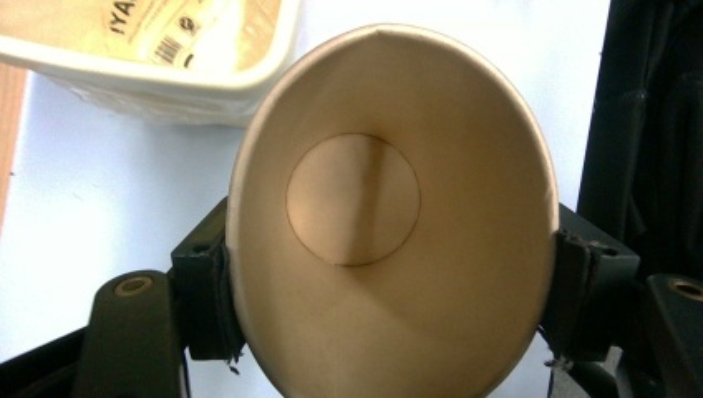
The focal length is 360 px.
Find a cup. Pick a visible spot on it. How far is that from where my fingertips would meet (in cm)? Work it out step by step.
Where the fingertips would meet: pixel (382, 223), depth ~ 11.4 cm
Cup: pixel (390, 216), depth ~ 14.1 cm
Ahead = object depth - fingertip depth = 14.1 - 11.4 = 2.7 cm
Right of the fingertips ~ 0.6 cm
Down from the fingertips ~ -0.1 cm
Straight-line distance = sqrt(ahead**2 + right**2 + down**2) = sqrt(2.7**2 + 0.6**2 + (-0.1)**2) = 2.8 cm
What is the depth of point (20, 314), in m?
0.306
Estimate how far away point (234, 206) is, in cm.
6.7
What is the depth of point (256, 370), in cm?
31.8
